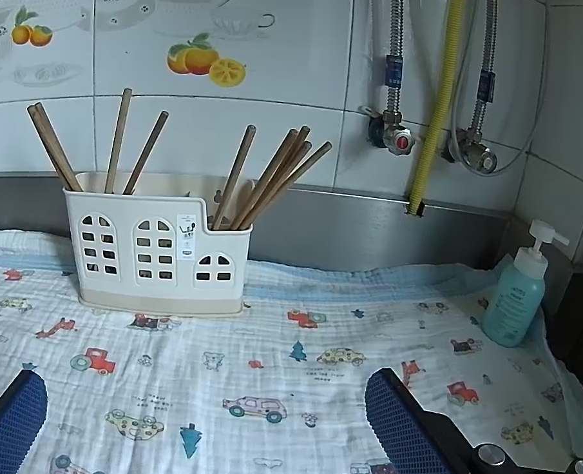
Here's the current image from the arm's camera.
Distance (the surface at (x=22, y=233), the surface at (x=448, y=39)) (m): 0.632
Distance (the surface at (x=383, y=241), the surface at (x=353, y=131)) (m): 0.160
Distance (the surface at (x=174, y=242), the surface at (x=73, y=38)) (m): 0.312
